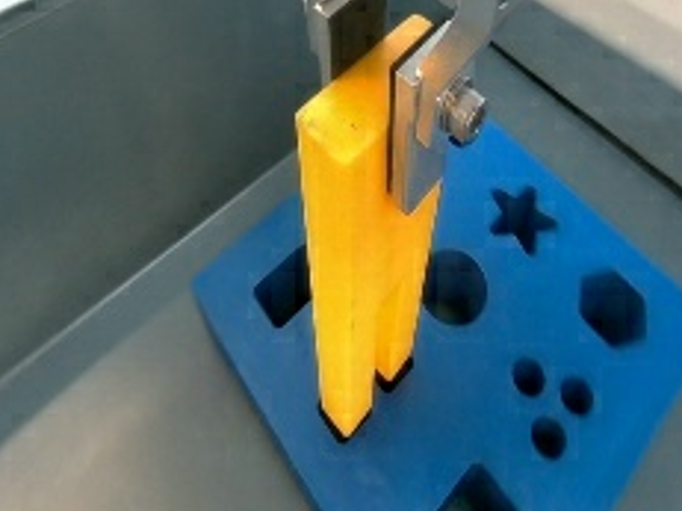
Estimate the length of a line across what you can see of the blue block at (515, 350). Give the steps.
Actual size: about 23.6 cm
Edges: (301, 479), (653, 268)
Size in pixels = sqrt((653 - 301)^2 + (479 - 268)^2) = 410 px
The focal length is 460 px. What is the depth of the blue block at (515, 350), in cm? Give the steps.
Distance = focal length * actual size / size in pixels = 460 * 23.6 / 410 = 26.5 cm
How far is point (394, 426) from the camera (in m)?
0.245
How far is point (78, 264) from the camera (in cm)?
31.7
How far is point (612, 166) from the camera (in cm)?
39.8
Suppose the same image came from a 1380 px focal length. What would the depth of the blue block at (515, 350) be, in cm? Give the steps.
Distance = focal length * actual size / size in pixels = 1380 * 23.6 / 410 = 79.4 cm
